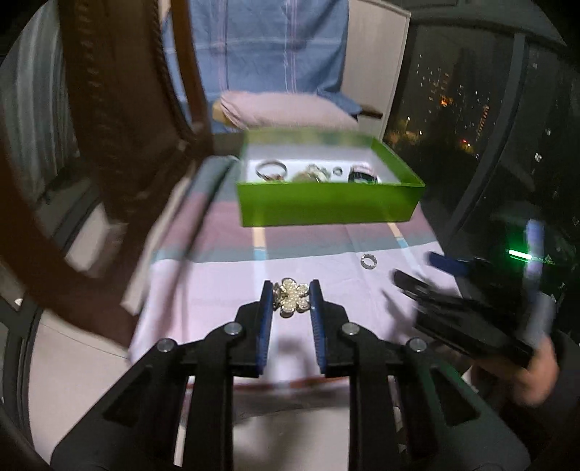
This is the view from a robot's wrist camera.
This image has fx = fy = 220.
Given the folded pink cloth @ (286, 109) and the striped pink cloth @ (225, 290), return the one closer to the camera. Pretty sure it's the striped pink cloth.
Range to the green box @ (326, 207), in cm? Looks like 29.8cm.
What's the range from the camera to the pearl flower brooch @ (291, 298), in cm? Close to 13.6cm.
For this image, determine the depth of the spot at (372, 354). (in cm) Depth: 6.2cm.
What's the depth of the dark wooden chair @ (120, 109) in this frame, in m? Depth: 0.139m.
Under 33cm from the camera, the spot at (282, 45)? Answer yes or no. no
